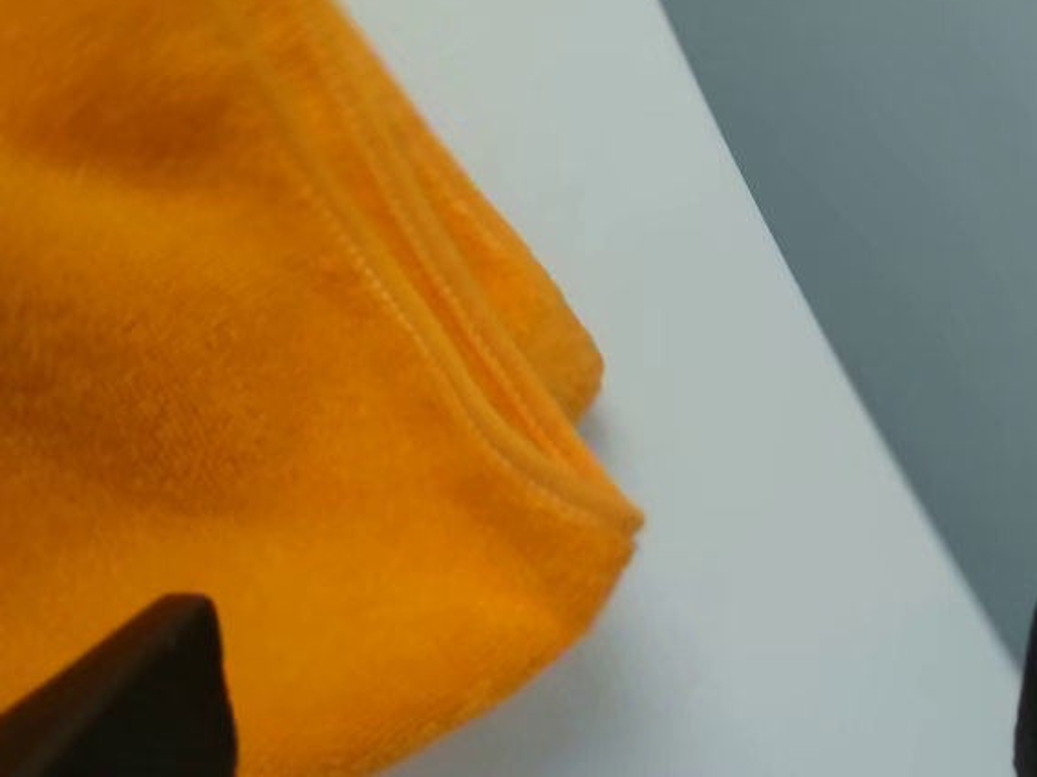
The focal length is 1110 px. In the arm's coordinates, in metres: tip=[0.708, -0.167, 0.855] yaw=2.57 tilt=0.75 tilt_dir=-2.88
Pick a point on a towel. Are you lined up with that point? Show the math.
Towel: at (196, 260)
Going straight down, the gripper lands at: (282, 562)
Gap right in the picture ≈ -0.017 m
Gap up in the picture ≈ 0.057 m
Picture right, in the arm's axes = (cos(yaw), sin(yaw)) = (cos(2.57), sin(2.57)) = (-0.841, 0.541)
Picture up, in the arm's axes = (-sin(yaw), cos(yaw)) = (-0.541, -0.841)
Move = gap right * picture right + gap up * picture up = -0.017 * (-0.841, 0.541) + 0.057 * (-0.541, -0.841) = (-0.017, -0.057) m
New position = tip + move = (0.708, -0.167) + (-0.017, -0.057) = (0.691, -0.224) m
Length of the move = sqrt((-0.017)^2 + (-0.057)^2) = 0.059 m
Lined up (within 0.02 m)? 0.059 >= 0.02, so no
